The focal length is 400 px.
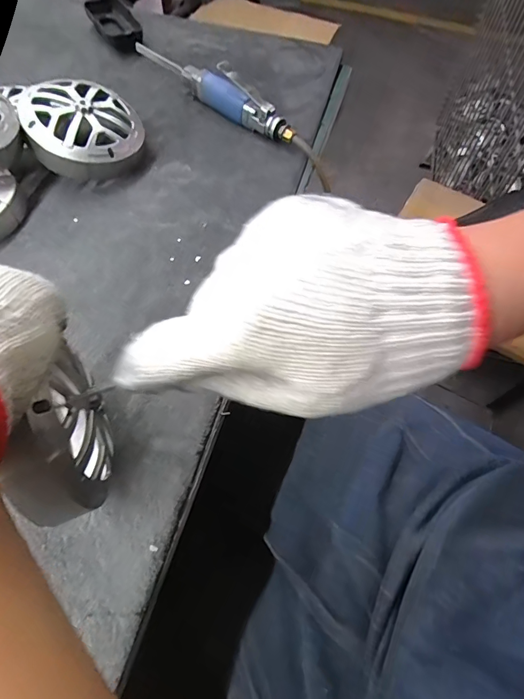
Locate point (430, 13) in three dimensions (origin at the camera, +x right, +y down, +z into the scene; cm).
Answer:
(84.4, -168.7, 202.8)

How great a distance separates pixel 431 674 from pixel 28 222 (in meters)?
0.48

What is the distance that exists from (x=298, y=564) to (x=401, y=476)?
12.0 cm

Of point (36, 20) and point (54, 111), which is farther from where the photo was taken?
point (36, 20)

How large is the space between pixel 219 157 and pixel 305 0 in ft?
6.95

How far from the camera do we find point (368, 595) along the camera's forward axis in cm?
29.9

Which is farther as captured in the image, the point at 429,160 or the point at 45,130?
the point at 429,160

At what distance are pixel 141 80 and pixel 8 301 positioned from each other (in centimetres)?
49.8

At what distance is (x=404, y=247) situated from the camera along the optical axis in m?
0.16

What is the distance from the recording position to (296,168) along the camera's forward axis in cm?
46.5

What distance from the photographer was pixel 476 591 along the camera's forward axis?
0.21 meters

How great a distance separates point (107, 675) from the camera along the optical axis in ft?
0.78

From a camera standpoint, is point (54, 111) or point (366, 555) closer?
point (366, 555)

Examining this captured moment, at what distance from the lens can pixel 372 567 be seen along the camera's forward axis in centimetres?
30.7

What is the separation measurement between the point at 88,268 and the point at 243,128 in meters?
0.26

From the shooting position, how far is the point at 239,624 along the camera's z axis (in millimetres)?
446

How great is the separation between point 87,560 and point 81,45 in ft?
2.15

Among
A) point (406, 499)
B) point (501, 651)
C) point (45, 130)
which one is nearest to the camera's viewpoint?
point (501, 651)

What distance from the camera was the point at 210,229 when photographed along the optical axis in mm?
412

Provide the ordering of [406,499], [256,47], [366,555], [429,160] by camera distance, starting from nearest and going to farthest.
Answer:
1. [366,555]
2. [406,499]
3. [256,47]
4. [429,160]

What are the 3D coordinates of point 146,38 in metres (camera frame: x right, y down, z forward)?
(-0.164, -0.442, 0.575)

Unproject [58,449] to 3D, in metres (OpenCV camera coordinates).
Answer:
(-0.100, 0.049, 0.198)

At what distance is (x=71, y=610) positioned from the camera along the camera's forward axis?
0.26 metres
